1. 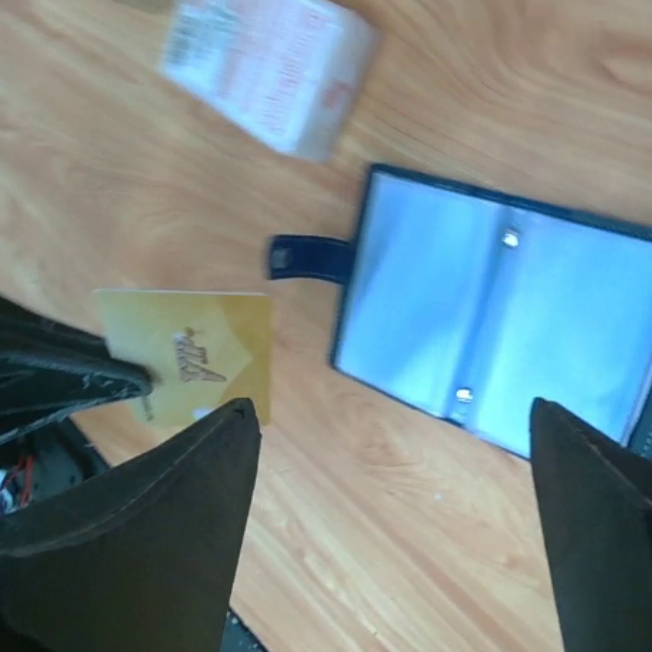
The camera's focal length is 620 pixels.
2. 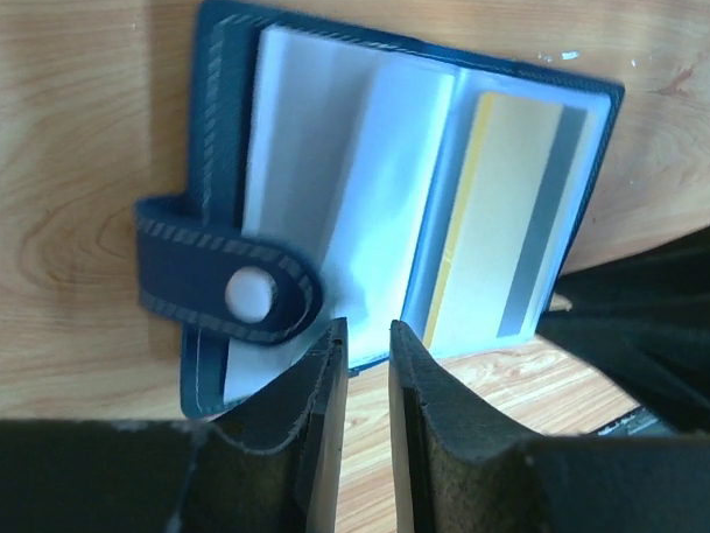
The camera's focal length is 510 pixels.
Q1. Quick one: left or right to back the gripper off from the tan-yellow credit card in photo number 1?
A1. Right.

